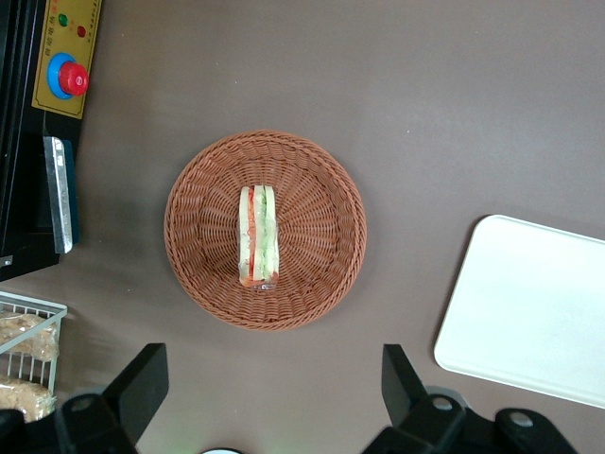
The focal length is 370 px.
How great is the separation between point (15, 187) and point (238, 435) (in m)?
0.516

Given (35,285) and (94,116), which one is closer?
(94,116)

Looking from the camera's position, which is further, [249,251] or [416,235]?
[416,235]

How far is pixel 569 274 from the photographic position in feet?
1.867

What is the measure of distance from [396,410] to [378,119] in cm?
48.3

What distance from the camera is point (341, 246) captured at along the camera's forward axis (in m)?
0.553

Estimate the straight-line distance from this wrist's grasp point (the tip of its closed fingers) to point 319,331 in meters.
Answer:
0.457

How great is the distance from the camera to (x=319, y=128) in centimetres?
54.9

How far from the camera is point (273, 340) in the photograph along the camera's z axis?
61.1 cm

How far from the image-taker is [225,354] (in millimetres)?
619

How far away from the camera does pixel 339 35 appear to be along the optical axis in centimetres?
52.5

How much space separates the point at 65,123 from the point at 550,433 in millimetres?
602

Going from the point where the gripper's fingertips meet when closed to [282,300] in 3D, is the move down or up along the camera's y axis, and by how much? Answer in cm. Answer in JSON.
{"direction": "down", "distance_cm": 5.4}

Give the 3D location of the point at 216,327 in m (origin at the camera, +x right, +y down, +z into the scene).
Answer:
(-0.149, 0.160, 0.612)

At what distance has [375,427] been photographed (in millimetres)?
630

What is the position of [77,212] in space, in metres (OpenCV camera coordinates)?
(-0.365, -0.032, 0.585)

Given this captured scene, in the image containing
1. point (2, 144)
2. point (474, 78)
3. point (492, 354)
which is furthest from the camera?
point (492, 354)

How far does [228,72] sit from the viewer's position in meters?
0.540

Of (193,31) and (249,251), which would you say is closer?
(249,251)

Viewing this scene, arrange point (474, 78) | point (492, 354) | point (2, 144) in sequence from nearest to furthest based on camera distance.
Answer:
point (2, 144) < point (474, 78) < point (492, 354)

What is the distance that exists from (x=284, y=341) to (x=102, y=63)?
0.515 meters

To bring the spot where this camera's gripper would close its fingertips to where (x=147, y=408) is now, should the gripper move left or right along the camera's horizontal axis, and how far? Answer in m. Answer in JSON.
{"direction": "left", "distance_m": 0.044}

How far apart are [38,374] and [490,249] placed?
2.529 feet

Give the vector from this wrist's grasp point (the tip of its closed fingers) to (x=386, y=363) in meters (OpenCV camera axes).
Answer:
(0.043, -0.003, -0.026)

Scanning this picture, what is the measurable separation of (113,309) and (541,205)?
70.4cm

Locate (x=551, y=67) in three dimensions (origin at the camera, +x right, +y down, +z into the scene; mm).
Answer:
(351, -234, 519)

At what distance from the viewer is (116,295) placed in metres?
0.609
